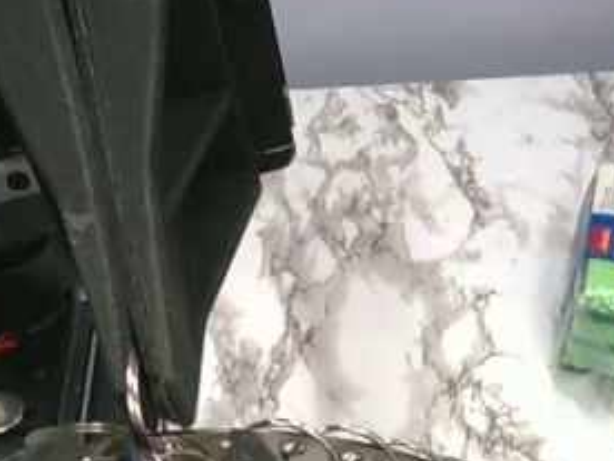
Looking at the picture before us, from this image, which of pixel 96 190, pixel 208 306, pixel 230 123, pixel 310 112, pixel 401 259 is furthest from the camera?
pixel 310 112

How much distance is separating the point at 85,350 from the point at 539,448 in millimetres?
274

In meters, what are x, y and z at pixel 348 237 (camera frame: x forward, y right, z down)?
(0.622, 0.027, 0.006)

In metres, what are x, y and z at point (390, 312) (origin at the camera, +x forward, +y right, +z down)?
(0.568, 0.052, 0.053)

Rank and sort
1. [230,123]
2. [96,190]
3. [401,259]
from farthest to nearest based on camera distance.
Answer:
[401,259]
[230,123]
[96,190]

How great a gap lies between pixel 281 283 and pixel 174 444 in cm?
43.6

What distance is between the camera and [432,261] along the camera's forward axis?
60.2 centimetres

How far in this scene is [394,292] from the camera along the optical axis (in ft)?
1.903

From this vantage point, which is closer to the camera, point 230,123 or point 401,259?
point 230,123

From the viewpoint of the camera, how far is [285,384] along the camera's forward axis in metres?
0.522

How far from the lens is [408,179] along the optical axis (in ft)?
2.194

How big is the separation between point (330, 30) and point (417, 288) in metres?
0.278

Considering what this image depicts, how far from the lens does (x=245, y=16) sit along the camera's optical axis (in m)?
0.195

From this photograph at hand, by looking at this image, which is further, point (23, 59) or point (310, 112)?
point (310, 112)

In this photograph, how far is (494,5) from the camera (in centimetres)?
76.2

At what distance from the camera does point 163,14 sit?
15.9 cm

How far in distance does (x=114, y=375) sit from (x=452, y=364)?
411 mm

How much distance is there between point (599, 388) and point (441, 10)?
1.198ft

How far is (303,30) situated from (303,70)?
3.8 cm

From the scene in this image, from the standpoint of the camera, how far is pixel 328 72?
790 mm

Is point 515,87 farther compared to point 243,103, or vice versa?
point 515,87

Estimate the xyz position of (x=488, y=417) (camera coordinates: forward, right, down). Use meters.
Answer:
(0.505, 0.102, 0.107)

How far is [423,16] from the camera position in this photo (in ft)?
2.507
